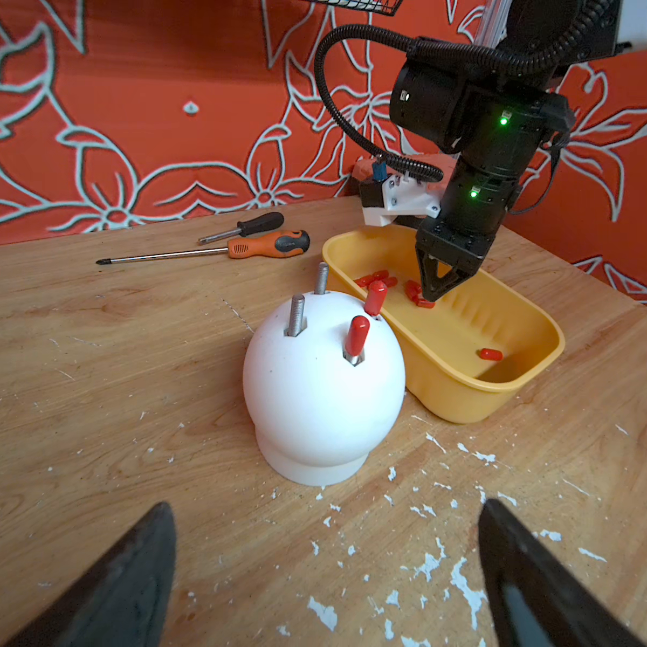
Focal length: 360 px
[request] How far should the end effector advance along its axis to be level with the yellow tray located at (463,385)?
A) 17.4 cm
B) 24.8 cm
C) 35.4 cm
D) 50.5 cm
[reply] A
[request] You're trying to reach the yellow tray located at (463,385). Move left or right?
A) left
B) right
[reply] B
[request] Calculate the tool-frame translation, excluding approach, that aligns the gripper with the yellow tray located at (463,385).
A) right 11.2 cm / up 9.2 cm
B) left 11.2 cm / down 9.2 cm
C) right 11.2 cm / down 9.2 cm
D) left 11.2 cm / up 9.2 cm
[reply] C
